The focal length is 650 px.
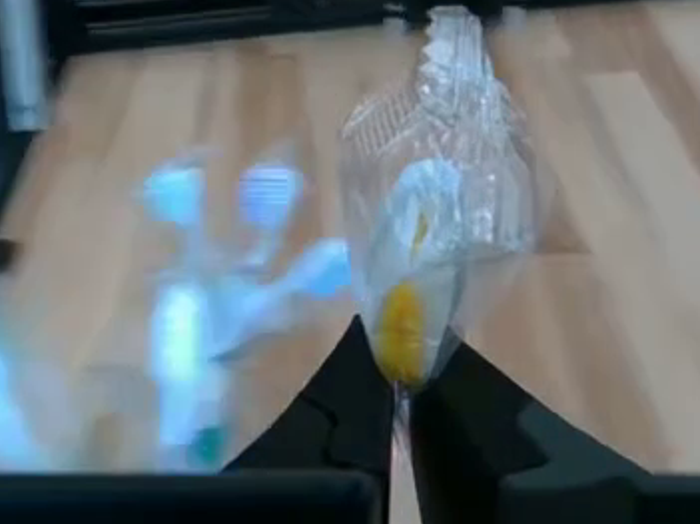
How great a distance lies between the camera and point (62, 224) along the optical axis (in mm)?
456

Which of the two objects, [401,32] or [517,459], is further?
[401,32]

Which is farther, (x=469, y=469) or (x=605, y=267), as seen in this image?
(x=605, y=267)

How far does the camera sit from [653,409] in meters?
0.344

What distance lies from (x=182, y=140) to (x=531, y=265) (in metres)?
0.284

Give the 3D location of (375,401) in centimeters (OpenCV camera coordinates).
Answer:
(0.3, 1.6, 7.5)

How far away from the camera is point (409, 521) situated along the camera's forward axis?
31.7cm

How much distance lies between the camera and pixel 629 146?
18.46 inches

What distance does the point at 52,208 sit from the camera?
18.40 inches

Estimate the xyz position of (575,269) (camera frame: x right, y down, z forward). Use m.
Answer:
(0.139, 0.005, 0.404)

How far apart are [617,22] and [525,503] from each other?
60.8 centimetres

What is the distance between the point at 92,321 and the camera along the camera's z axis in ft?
1.318

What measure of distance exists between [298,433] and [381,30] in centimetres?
56.9

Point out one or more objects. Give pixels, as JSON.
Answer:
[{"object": "orange handle", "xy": [401, 333]}]

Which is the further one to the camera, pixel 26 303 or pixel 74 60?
pixel 74 60

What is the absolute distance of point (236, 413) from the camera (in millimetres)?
356

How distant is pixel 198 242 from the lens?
438 mm
